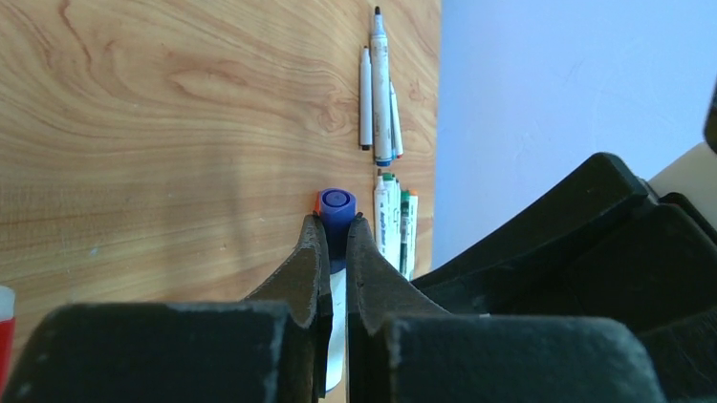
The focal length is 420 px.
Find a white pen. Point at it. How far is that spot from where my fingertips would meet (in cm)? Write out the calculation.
Where the fingertips would meet: at (340, 226), depth: about 14.9 cm
White pen: at (380, 61), depth: about 35.6 cm
Ahead = object depth - fingertip depth = 35.6 - 14.9 = 20.7 cm
Right of the fingertips: about 3.2 cm
Down from the fingertips: about -11.7 cm
Straight-line distance = sqrt(ahead^2 + right^2 + down^2) = sqrt(20.7^2 + 3.2^2 + (-11.7)^2) = 24.0 cm
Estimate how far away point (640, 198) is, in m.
0.14
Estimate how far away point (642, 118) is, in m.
0.60
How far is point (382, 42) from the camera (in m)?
0.35
